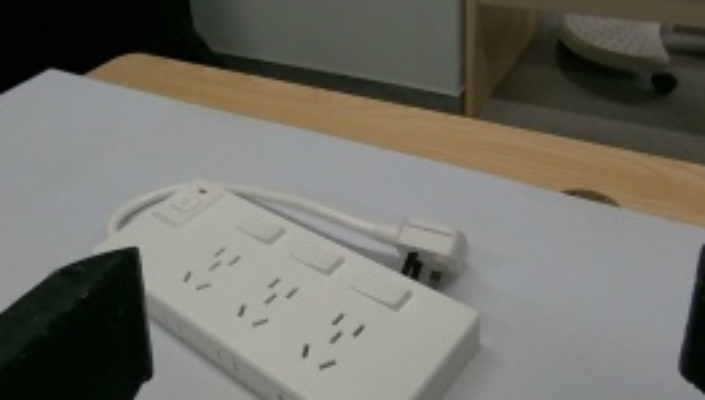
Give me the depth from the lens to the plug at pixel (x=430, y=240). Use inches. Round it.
About 12 inches
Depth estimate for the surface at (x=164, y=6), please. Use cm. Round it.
About 142 centimetres
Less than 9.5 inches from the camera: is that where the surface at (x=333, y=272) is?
No
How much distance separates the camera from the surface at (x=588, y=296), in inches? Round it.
About 12 inches
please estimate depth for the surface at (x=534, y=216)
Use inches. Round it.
About 14 inches
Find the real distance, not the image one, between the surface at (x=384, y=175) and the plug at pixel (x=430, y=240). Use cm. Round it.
About 12 centimetres
